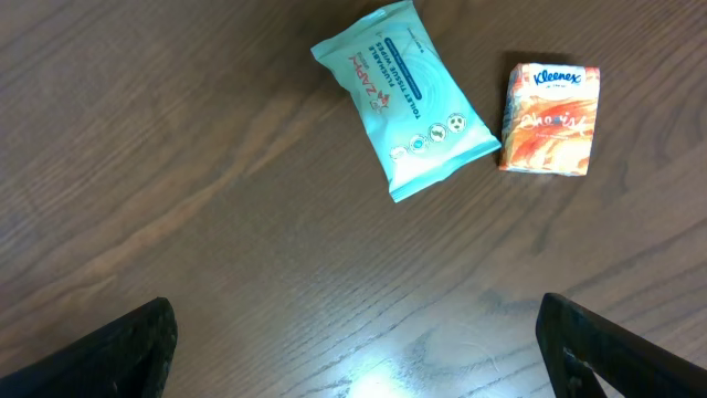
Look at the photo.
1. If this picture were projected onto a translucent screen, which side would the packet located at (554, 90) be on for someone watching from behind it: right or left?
Left.
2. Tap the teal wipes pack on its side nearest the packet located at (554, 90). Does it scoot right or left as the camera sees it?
Left.
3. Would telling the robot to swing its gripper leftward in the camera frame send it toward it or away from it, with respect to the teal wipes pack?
Away from it.
